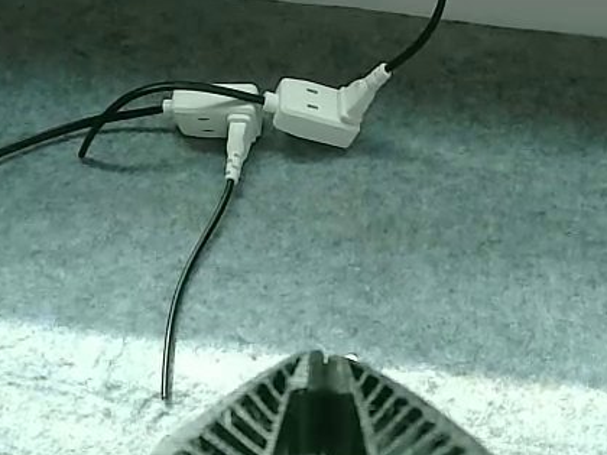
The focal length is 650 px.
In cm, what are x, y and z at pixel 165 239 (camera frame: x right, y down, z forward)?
(-7.5, 0.6, 36.7)

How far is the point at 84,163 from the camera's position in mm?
400

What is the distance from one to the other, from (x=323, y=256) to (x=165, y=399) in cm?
10.8

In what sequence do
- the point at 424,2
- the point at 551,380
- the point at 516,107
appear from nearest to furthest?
the point at 551,380 → the point at 516,107 → the point at 424,2

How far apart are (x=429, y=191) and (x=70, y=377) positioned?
8.39 inches

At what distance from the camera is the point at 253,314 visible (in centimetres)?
33.9

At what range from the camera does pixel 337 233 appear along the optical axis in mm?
364

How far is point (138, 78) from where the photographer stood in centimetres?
43.7

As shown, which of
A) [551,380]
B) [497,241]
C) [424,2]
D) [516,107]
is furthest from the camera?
[424,2]

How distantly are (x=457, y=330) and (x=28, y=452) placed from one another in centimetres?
20.7

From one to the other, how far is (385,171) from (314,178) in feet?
0.140

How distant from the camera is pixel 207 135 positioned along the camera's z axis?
1.323 ft

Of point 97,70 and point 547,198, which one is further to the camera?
point 97,70

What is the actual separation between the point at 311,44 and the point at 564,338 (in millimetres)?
256

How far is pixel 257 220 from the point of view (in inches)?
14.63

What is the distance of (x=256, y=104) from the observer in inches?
15.10

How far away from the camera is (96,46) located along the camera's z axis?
45.4 cm

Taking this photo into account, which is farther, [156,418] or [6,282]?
[6,282]

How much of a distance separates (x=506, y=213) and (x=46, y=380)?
255mm

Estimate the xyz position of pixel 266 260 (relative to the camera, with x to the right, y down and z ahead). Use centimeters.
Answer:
(-2.0, 1.8, 35.6)

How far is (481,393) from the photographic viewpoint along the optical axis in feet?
1.011

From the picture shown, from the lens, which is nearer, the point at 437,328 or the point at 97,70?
the point at 437,328

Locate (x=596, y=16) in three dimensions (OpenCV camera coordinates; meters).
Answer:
(0.202, -0.146, 0.435)
